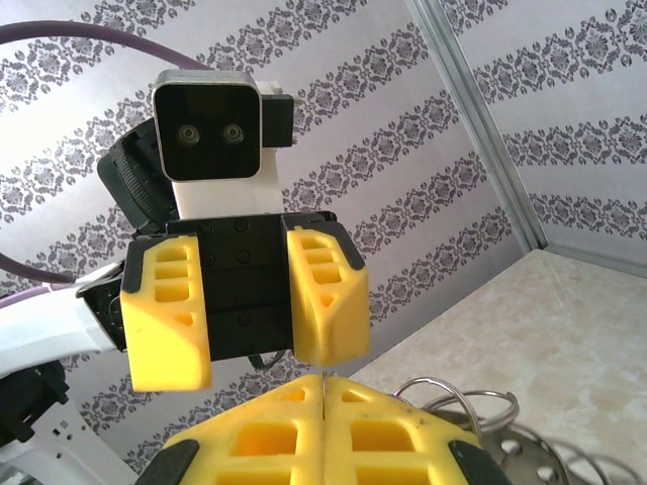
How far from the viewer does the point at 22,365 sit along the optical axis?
13.39 inches

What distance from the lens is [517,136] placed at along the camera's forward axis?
733mm

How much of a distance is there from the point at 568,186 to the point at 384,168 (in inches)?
12.74

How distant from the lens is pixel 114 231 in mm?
698

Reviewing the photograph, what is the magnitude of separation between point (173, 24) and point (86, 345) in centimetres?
56.8

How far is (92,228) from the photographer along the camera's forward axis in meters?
0.69

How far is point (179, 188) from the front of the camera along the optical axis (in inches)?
7.22

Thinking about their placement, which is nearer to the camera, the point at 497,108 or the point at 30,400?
the point at 30,400

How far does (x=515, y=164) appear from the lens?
783 millimetres

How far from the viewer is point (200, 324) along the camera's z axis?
0.12m

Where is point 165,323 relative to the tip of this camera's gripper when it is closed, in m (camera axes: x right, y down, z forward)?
(-0.047, -0.013, 0.022)

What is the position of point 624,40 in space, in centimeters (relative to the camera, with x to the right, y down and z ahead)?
(35.7, -24.5, 46.8)

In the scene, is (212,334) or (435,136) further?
(435,136)

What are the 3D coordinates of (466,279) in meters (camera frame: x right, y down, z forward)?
(0.307, 0.070, 0.855)

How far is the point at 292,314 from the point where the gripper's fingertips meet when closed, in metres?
0.09

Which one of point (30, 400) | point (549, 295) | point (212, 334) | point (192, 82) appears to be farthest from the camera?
point (549, 295)

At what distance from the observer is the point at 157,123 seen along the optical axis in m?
0.16

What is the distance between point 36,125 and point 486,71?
77.0 centimetres

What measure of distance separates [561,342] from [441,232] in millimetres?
319

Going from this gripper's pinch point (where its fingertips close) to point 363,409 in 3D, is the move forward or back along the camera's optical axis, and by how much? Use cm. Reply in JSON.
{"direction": "back", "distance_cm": 2.0}

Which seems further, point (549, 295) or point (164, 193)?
point (549, 295)

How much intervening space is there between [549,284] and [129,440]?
0.84 m

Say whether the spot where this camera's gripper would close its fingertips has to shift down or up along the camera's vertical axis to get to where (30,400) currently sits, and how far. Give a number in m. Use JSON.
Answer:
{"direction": "down", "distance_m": 0.118}

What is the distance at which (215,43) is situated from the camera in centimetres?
67.2

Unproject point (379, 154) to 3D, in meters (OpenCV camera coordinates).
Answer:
(0.107, -0.178, 0.766)

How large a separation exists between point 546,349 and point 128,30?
81.9 centimetres

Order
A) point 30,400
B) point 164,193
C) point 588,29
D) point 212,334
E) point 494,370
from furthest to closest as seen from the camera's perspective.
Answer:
point 494,370 > point 588,29 > point 30,400 > point 164,193 > point 212,334
